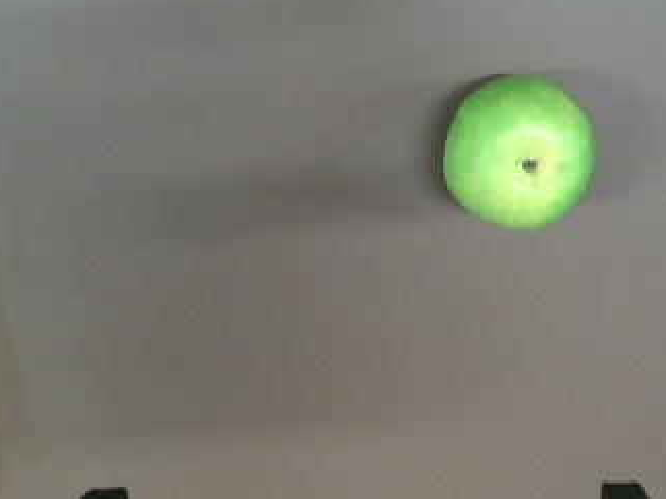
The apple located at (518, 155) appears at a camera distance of 39.7 cm.
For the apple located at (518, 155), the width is 7.3 cm.
